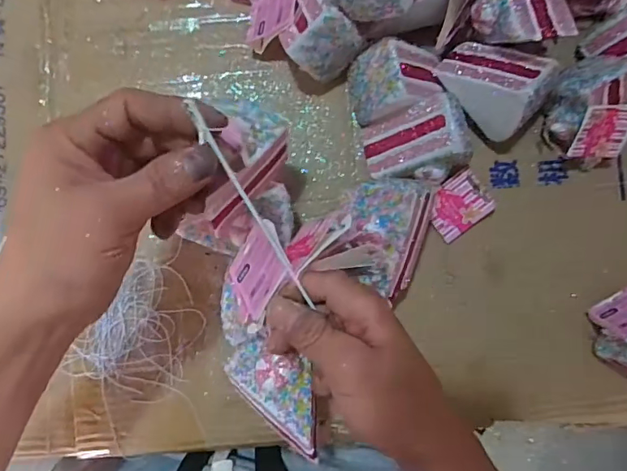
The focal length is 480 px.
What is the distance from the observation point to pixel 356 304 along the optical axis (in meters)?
0.296

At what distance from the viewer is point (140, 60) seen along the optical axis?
444 mm

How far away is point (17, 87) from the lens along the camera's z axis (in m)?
0.446

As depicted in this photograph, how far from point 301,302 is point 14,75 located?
36.1 cm

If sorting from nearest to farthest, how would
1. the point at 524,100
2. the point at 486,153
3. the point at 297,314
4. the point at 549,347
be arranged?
the point at 297,314
the point at 524,100
the point at 486,153
the point at 549,347

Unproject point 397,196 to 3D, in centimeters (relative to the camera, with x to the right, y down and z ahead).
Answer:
(6.0, -2.7, 34.5)

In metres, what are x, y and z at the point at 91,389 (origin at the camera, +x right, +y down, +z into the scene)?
(-0.194, 0.134, 0.422)

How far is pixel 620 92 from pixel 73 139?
417 mm

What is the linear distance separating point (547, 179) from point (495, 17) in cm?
15.3

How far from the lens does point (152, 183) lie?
24.3 cm

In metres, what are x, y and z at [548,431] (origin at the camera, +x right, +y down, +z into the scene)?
(0.518, 0.432, 1.068)

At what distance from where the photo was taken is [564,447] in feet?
3.415

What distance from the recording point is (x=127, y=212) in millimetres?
236

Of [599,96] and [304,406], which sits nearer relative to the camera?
[304,406]

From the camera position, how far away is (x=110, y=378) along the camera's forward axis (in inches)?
16.60

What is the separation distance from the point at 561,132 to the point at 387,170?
153 millimetres

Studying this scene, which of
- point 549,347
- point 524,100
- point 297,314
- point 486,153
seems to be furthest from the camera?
point 549,347

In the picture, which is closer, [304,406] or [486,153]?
[304,406]

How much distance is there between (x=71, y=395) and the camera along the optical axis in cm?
42.4

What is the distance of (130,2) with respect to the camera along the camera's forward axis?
0.448 m

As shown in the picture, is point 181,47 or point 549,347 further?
point 549,347

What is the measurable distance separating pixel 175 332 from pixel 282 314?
16.9 centimetres

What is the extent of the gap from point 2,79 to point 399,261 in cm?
39.6
